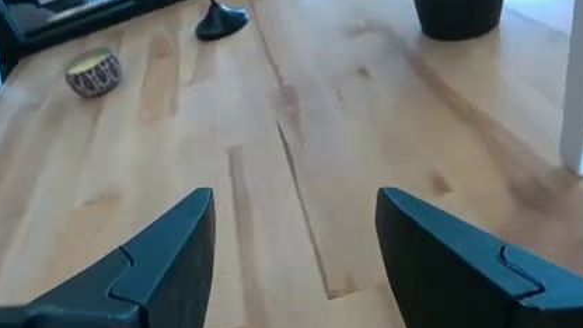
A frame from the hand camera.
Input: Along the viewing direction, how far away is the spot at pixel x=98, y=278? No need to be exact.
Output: Roughly 0.06 m
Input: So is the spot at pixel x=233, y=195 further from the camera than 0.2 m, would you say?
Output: Yep
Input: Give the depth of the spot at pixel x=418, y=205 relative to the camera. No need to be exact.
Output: Roughly 0.10 m
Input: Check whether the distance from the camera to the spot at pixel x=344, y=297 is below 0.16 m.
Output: Nope
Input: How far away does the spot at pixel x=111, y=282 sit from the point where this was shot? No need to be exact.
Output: Roughly 0.06 m
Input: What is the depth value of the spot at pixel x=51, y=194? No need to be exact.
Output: Roughly 0.38 m
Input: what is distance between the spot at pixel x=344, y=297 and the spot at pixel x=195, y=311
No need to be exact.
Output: Roughly 0.17 m
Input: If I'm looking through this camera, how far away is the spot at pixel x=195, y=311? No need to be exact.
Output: Roughly 0.08 m
